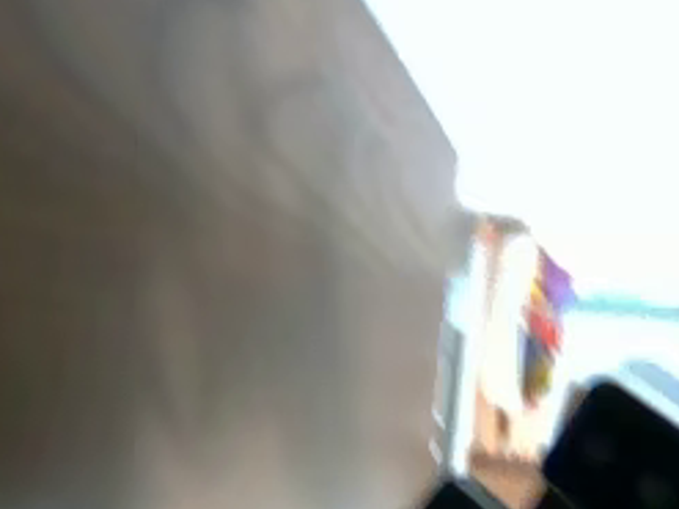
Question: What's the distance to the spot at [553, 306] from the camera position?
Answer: Maybe 137.8 cm.

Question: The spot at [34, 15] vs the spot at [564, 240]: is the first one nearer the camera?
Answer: Yes.

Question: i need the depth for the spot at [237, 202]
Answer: Close to 36.7 cm.

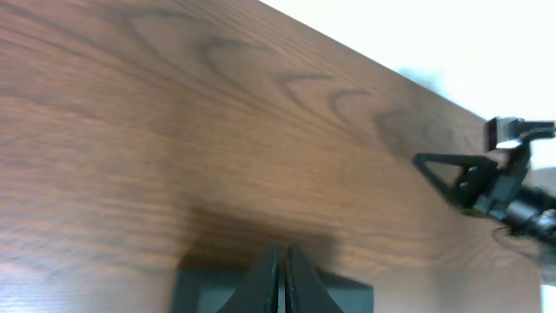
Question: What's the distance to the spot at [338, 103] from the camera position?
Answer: Maybe 44.0 cm.

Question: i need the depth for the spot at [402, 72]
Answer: Close to 53.3 cm.

